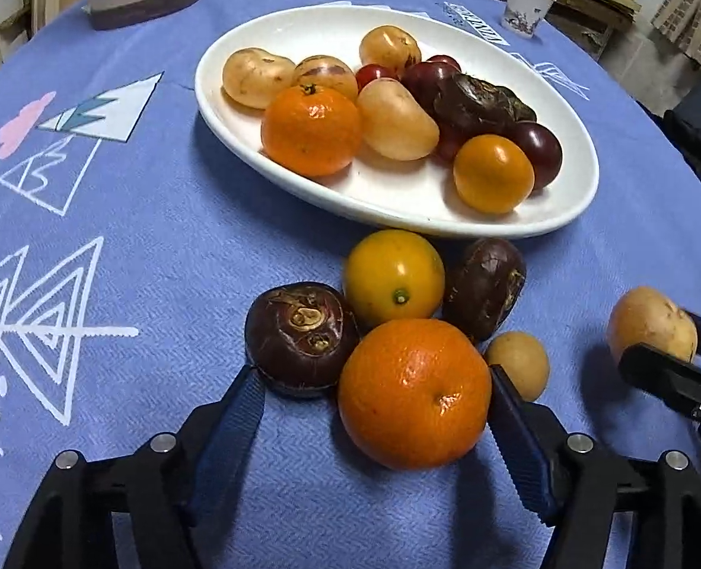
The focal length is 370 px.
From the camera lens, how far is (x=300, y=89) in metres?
0.141

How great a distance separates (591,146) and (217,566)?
0.292 meters

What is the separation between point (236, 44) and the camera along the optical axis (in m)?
0.196

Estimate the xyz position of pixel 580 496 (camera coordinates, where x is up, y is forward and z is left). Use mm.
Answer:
(-44, 53, -45)

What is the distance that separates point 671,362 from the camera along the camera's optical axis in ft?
0.302

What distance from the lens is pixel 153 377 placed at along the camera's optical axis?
118mm

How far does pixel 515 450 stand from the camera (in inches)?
3.19

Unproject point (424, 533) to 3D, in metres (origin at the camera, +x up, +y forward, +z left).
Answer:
(-0.086, 0.102, -0.024)

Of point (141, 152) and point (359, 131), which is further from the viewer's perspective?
point (141, 152)

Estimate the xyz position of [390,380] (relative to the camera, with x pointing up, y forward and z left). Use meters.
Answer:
(-0.025, 0.091, -0.010)

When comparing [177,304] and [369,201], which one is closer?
[177,304]

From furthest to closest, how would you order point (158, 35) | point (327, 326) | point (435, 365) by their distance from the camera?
point (158, 35), point (327, 326), point (435, 365)

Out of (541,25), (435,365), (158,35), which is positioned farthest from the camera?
(541,25)

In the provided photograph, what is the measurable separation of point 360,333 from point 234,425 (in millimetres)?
57

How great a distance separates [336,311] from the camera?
0.392ft

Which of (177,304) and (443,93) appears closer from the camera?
(177,304)

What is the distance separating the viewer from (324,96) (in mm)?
141

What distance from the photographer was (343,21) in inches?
9.73

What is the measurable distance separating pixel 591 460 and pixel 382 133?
15.4cm

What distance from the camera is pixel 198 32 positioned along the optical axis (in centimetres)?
27.4

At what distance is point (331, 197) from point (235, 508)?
0.112m

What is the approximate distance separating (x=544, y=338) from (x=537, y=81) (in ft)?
0.710

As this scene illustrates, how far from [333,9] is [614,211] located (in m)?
0.274
